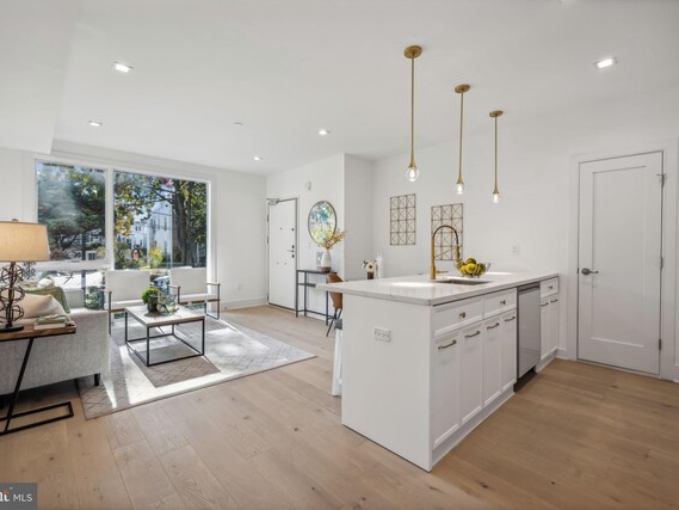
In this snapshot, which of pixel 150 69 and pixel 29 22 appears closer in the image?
pixel 29 22

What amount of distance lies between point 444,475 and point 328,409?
96cm

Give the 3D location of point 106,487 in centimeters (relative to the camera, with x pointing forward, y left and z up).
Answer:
(168, 116, -115)

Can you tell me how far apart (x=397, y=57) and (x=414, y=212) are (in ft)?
8.65

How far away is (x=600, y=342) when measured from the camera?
11.1 feet

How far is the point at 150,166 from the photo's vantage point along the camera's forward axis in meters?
5.41

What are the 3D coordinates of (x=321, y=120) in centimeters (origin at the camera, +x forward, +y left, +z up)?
(382, 20, 151)

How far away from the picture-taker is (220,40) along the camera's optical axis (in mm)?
2346

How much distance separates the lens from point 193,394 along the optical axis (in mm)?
2739

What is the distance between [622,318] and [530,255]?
1.00 meters

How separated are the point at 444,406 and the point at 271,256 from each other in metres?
5.22

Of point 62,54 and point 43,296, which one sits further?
point 43,296

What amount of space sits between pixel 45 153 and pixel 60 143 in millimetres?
260

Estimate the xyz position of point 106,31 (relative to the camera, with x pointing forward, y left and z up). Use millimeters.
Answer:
(2230, 1531, 1467)

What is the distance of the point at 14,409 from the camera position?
96.4 inches

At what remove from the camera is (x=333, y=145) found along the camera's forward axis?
187 inches

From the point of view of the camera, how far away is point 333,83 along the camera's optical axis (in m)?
2.95

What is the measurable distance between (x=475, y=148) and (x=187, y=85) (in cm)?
330

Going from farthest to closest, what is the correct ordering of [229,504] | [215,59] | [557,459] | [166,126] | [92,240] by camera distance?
[92,240]
[166,126]
[215,59]
[557,459]
[229,504]

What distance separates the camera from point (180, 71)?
9.01 ft

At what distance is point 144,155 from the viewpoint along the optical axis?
534 cm

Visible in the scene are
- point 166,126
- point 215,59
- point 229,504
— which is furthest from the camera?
point 166,126

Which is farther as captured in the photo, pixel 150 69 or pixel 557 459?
pixel 150 69
